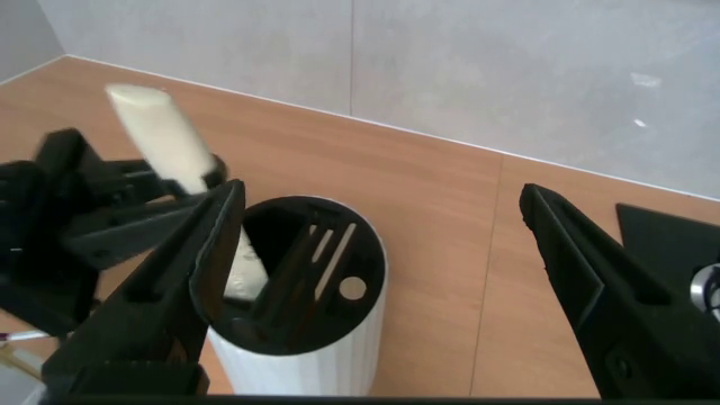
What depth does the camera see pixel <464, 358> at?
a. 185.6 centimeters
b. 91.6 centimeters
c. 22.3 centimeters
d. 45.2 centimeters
d
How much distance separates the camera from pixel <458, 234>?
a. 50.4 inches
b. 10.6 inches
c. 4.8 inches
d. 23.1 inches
d
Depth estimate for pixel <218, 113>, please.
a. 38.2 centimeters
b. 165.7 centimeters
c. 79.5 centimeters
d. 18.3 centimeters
c
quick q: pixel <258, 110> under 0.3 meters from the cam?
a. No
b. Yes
a
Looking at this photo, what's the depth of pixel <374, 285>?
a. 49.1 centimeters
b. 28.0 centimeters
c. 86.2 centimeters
b
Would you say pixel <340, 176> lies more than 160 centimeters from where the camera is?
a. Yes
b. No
b
